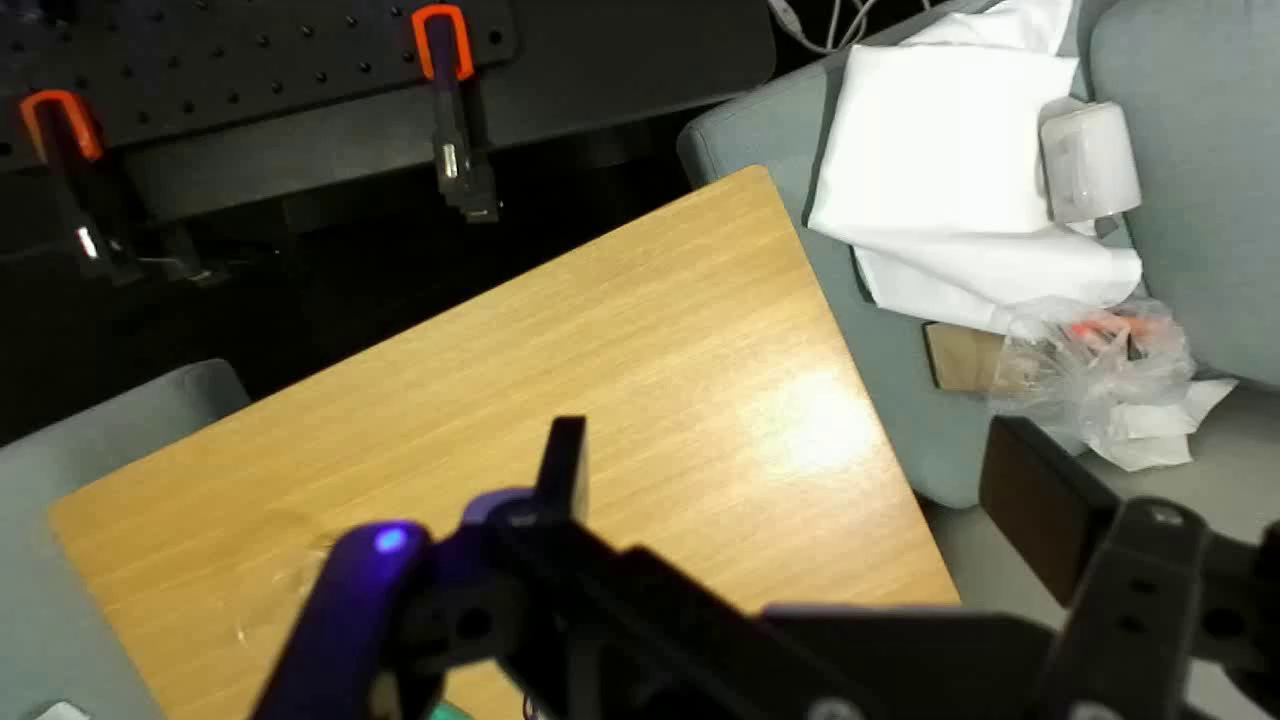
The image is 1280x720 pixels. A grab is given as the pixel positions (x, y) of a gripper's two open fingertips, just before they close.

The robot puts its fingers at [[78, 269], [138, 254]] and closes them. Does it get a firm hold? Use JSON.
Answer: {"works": false, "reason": "off_balance"}

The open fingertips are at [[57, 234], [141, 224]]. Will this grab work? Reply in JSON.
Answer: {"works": true}

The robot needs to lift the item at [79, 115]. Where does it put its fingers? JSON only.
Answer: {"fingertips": [[48, 202], [124, 173]]}

